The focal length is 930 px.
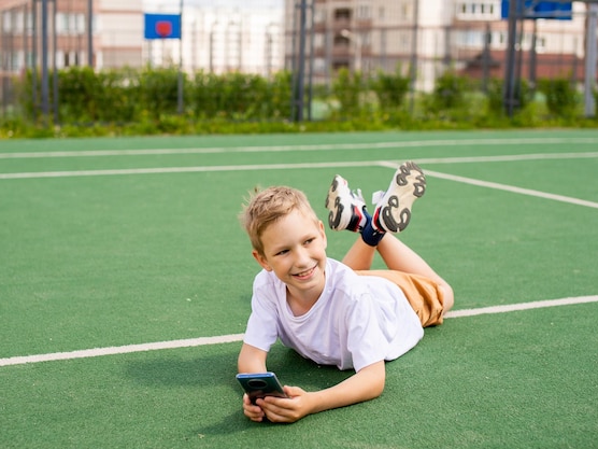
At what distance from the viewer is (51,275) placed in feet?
16.0

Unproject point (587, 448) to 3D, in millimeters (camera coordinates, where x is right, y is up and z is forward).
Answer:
(855, -662, 2755)

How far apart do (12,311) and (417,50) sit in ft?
46.1

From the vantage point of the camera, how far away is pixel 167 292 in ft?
14.9

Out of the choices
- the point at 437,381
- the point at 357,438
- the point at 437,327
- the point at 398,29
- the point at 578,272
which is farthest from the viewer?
the point at 398,29

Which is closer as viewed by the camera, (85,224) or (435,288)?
(435,288)

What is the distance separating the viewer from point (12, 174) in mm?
8664

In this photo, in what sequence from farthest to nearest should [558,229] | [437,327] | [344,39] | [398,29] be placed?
[344,39] > [398,29] > [558,229] > [437,327]

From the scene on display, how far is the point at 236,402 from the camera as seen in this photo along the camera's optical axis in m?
3.16

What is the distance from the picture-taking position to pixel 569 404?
311 cm

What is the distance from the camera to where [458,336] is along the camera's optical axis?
389 cm

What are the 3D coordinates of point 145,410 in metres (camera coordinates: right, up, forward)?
(-0.50, -0.61, 3.06)

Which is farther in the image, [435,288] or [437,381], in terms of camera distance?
[435,288]

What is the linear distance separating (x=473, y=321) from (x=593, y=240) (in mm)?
2136

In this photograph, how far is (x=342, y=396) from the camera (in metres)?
3.04

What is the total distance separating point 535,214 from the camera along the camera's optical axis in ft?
22.5

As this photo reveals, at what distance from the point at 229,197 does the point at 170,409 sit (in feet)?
14.8

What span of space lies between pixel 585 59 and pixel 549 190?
31.7 ft

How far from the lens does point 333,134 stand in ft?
46.2

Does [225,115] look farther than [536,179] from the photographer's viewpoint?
Yes

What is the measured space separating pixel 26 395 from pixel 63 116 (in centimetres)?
1055

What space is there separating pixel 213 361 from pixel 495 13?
2682 inches

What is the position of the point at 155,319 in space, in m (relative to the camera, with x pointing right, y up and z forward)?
(-0.63, -0.42, 4.09)
